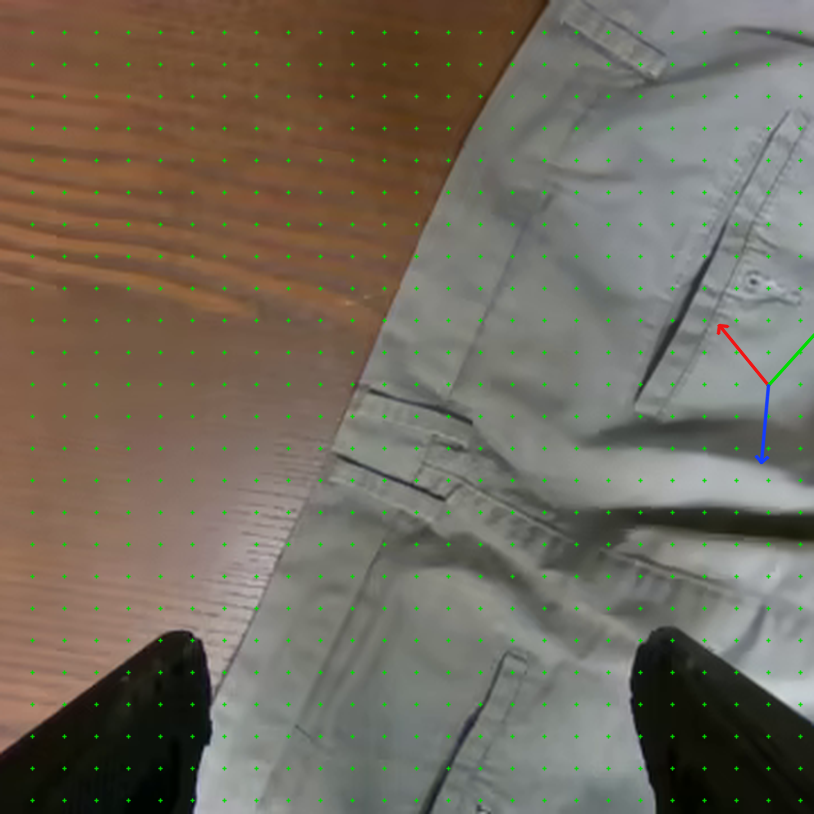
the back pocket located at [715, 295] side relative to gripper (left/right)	right
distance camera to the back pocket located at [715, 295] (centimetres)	30.2
